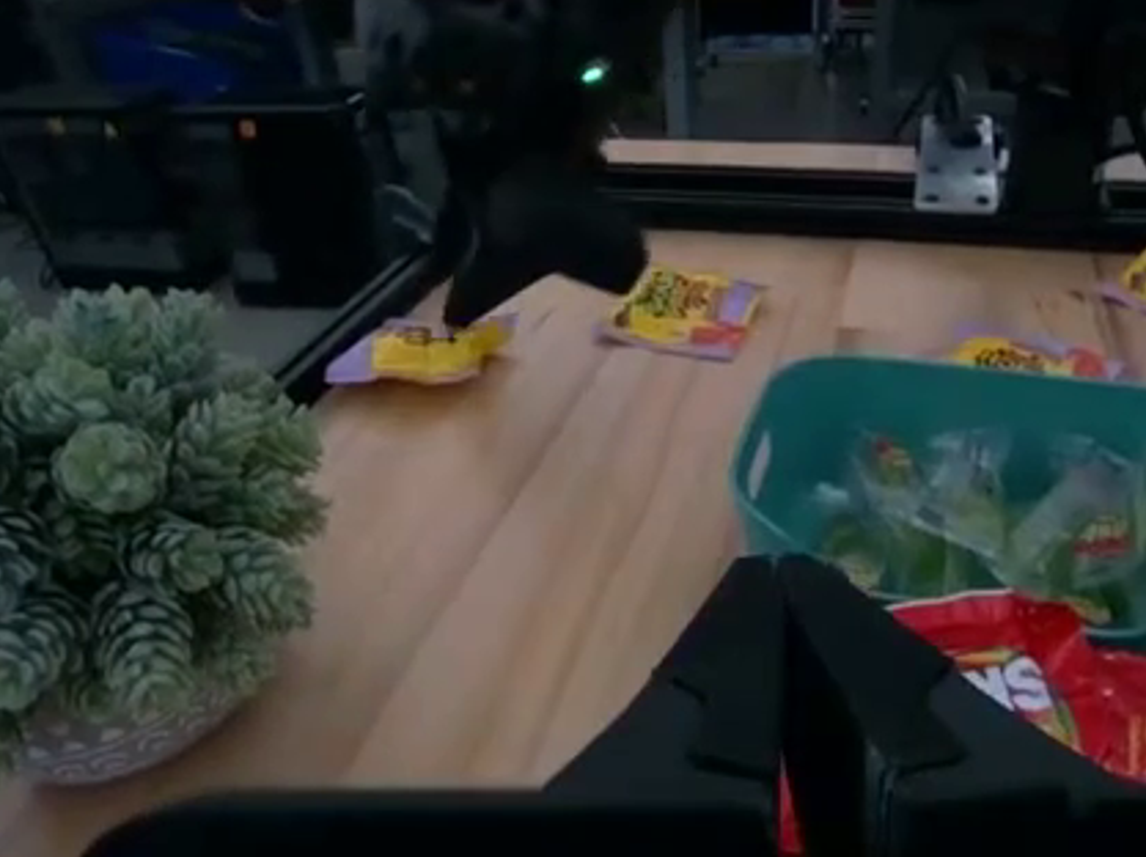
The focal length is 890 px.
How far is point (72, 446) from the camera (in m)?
0.200
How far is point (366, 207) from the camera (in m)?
2.231
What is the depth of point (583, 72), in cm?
35.6
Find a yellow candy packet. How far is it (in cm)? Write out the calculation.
Pixel: (419, 352)
Edges: (344, 353), (500, 349)
Size in the image = sqrt((500 - 344)^2 + (353 - 349)^2) = 156 px
Physical size ≈ 7.7 cm
Distance = focal length * physical size / size in the image = 890 * 7.7 / 156 = 43.9 cm
